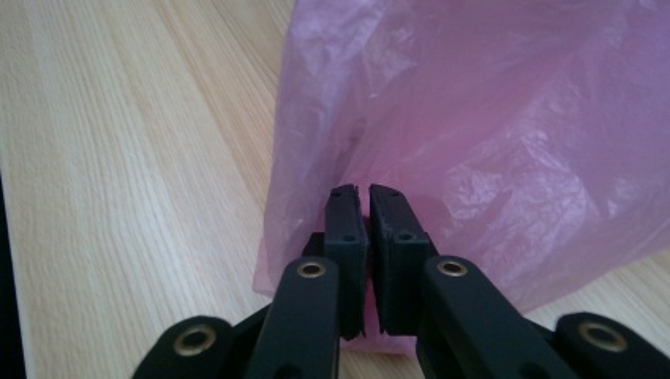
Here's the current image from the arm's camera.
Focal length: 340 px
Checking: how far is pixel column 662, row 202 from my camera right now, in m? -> 0.096
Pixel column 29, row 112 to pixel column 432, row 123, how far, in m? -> 0.173
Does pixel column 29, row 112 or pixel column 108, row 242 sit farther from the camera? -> pixel column 29, row 112
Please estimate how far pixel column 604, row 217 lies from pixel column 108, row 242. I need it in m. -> 0.160
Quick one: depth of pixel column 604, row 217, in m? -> 0.097
